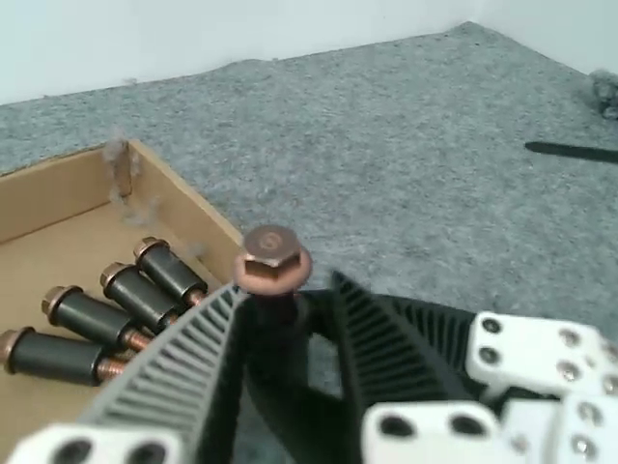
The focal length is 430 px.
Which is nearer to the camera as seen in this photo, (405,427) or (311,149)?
(405,427)

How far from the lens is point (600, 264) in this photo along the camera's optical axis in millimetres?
321

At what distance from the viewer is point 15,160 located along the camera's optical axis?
34.9 cm

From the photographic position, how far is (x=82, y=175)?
0.912 ft

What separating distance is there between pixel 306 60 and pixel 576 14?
1.279ft

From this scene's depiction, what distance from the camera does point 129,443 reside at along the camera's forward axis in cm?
6.8

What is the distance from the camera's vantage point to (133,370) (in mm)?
89

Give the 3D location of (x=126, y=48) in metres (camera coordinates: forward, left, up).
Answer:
(0.426, 0.177, 0.183)

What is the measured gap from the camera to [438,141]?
427 millimetres

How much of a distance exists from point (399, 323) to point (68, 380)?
0.171 meters

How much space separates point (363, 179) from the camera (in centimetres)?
37.0

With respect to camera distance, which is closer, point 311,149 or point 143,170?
point 143,170

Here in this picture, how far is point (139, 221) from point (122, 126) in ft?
0.461

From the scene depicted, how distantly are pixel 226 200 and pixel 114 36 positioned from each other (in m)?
0.223

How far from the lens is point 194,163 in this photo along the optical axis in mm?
352

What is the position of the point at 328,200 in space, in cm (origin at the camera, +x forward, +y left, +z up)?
(34.1, -1.6, 2.8)

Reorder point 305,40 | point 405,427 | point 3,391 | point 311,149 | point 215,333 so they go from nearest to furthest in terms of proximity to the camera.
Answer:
1. point 405,427
2. point 215,333
3. point 3,391
4. point 311,149
5. point 305,40

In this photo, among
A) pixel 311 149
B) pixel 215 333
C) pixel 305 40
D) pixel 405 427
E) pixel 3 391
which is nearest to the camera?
pixel 405 427

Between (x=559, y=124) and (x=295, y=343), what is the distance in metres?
0.475

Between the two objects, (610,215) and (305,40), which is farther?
(305,40)

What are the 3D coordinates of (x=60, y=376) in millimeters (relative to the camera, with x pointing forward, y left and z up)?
(200, 113, -64)

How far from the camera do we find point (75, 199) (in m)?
0.284

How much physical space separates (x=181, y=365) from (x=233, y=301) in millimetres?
28
